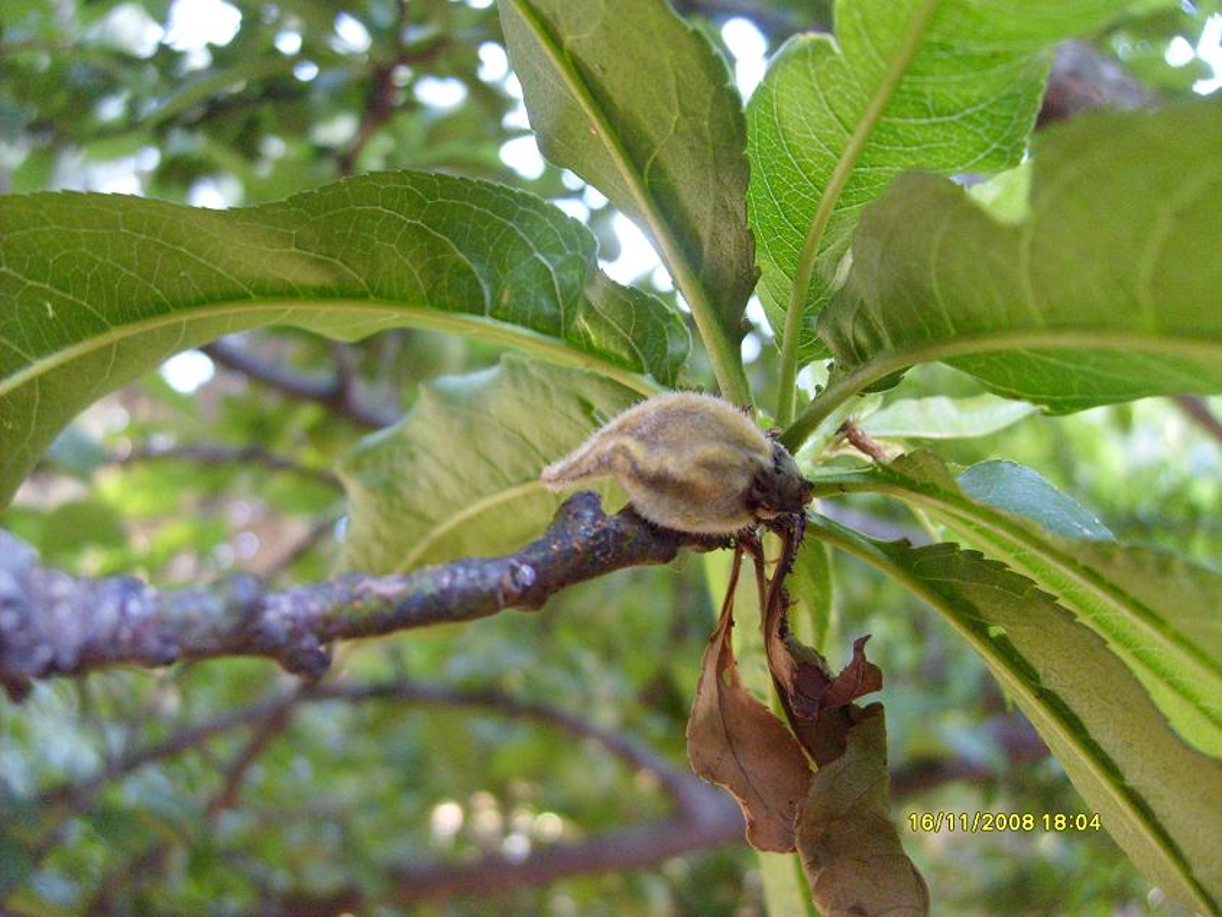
Which is nearer to us in this shot, the green leaf at [469, 466] or the withered leaf at [745, 747]?
A: the green leaf
B: the withered leaf

B

26 millimetres of clearance, enough for the fuzzy seed pod?
A: Yes
B: No

A

So how long's the withered leaf at [745, 747]?
A: 18 millimetres
B: 29 millimetres
C: 12 millimetres

B

Please check if the withered leaf at [745, 747]'s width goes beyond 30 millimetres.
A: Yes
B: No

B

How wide is the green leaf at [469, 466] where the fingers would close on it?
A: 26 millimetres
B: 56 millimetres

A

Roughly how long would you say the fuzzy seed pod is? No need to be exact.

29 millimetres

